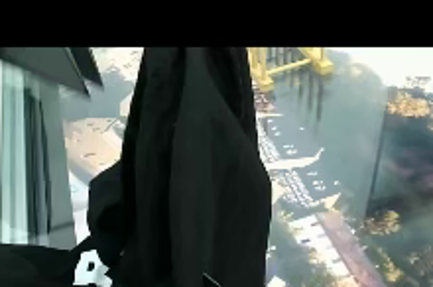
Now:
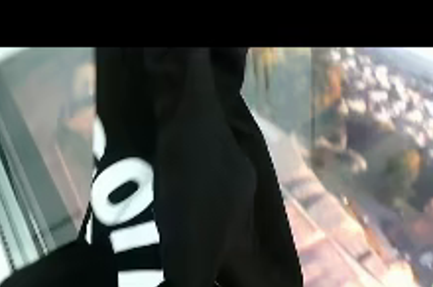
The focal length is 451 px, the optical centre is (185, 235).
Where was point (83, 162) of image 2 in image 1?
hidden
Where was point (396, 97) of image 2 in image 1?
out of view
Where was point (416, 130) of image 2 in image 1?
out of view
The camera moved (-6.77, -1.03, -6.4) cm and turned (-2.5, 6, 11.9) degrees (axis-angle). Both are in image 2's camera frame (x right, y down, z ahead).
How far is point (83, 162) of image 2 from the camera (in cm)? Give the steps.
Match in image 1: hidden, so can't triangulate
Depth by eye: about 76.4 cm
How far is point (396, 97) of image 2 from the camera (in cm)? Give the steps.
Match in image 1: out of view, so can't triangulate
Depth by eye: about 68.1 cm
